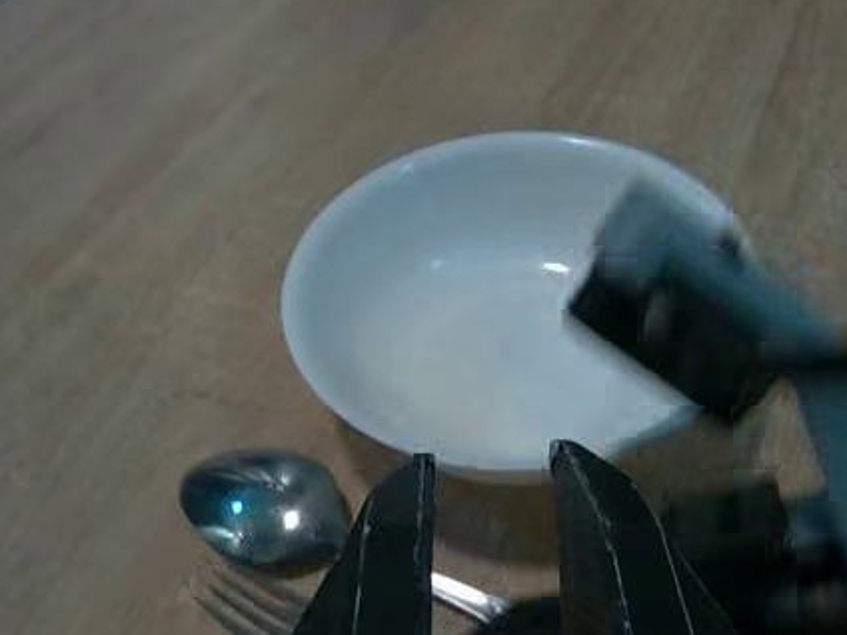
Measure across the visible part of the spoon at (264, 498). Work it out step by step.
Real size ≈ 3.9 cm
Opposite edges: (264, 452), (264, 566)
Size in pixels = 566 − 452 = 114 px
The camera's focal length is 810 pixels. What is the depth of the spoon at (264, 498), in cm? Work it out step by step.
Distance from the camera = focal length × real size / size in pixels = 810 × 3.9 / 114 = 27.7 cm
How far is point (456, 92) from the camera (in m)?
0.434
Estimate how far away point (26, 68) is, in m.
0.491
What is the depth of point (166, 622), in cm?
24.9
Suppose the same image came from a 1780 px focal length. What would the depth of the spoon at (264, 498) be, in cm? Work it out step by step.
Distance from the camera = focal length × real size / size in pixels = 1780 × 3.9 / 114 = 60.9 cm
